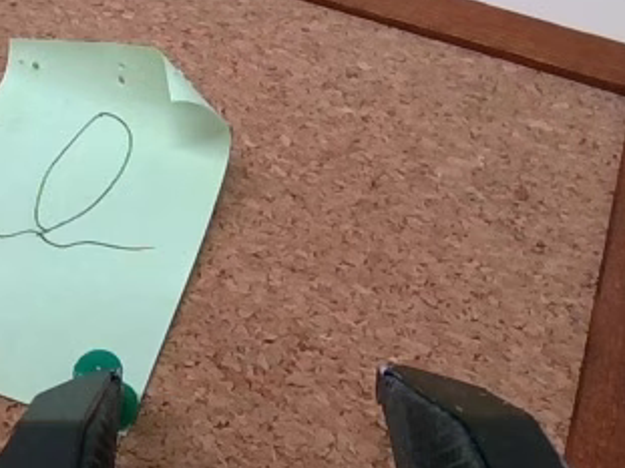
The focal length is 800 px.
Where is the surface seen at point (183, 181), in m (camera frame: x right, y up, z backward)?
(-0.024, 0.010, -0.146)

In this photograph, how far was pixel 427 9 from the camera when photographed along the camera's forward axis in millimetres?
197

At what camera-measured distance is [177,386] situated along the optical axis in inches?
4.56

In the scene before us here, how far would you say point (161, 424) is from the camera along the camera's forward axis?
0.11m

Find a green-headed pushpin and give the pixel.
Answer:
[99, 364]

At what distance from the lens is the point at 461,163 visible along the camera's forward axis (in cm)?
16.3

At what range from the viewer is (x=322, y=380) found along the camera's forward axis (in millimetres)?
122

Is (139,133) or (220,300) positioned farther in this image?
(139,133)

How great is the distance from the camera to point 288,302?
5.17 inches

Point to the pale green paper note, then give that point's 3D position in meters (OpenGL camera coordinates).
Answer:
(51, 234), at (-0.044, 0.000, -0.132)

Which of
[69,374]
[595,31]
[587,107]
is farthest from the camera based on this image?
[595,31]

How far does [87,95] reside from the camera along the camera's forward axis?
6.21 inches

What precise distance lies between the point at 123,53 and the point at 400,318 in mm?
81

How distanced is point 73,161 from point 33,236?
0.064 feet

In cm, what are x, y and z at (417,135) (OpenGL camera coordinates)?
(2.0, 1.9, -16.7)

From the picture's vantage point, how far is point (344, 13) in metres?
0.19

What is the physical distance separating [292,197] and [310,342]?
1.28 inches

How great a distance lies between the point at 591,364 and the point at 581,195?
41 mm

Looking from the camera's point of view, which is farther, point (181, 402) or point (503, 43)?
point (503, 43)
